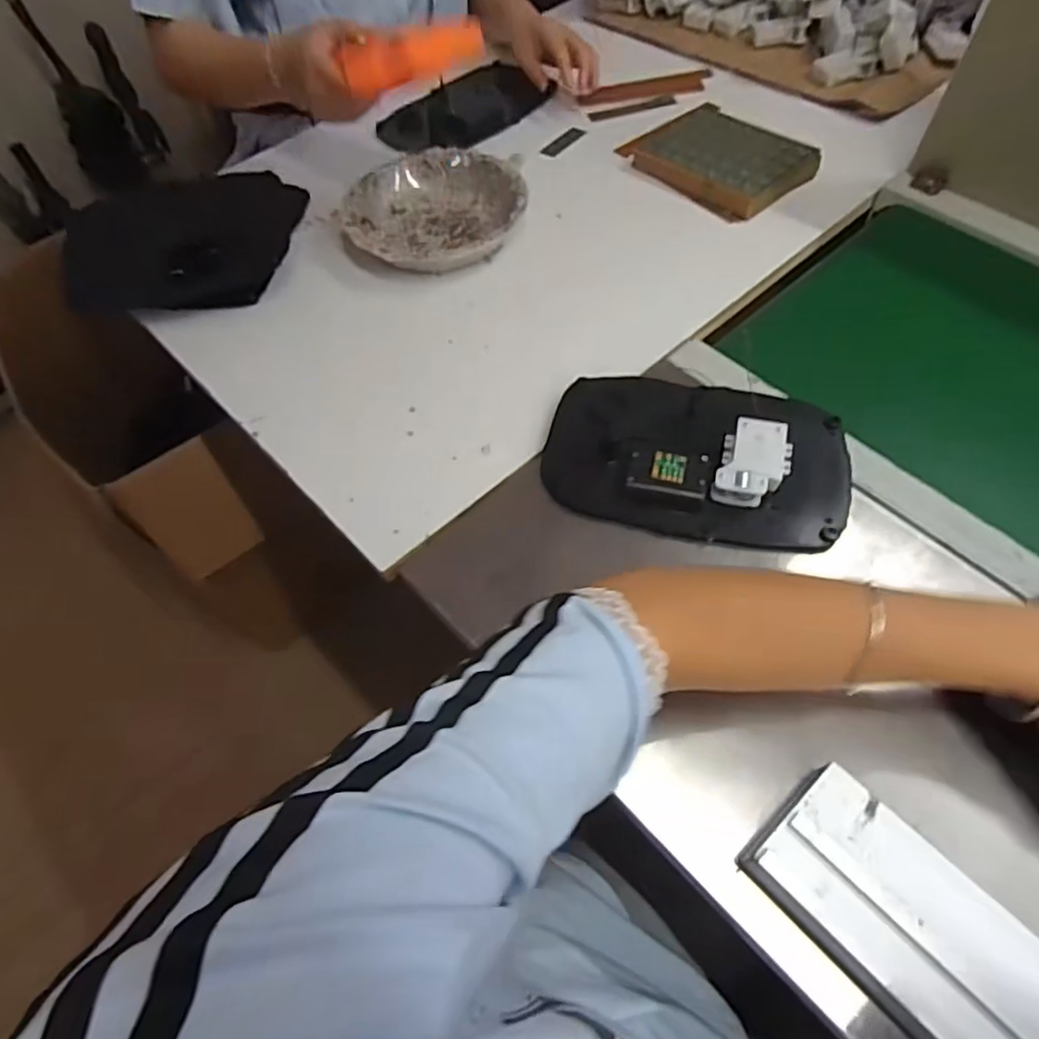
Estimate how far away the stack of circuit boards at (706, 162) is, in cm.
72.4
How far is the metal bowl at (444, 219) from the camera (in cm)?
69.2
